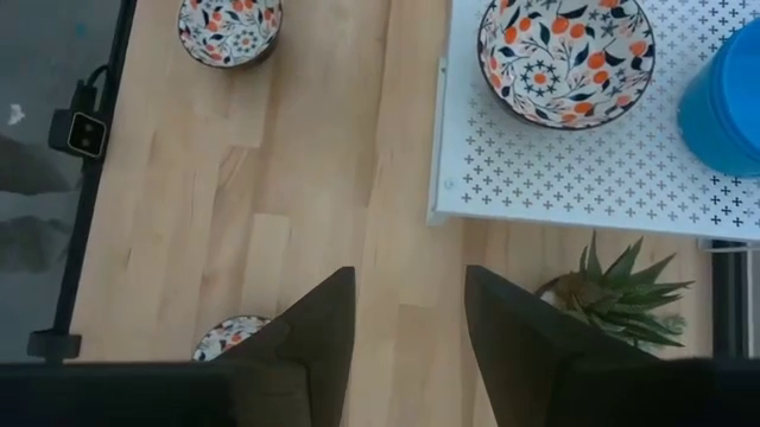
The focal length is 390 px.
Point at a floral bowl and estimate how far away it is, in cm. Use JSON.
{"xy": [228, 27], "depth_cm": 47.6}
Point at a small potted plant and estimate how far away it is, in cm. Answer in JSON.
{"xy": [610, 298], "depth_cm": 32.6}
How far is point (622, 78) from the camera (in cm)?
27.5
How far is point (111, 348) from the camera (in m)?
0.445
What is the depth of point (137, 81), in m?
0.487
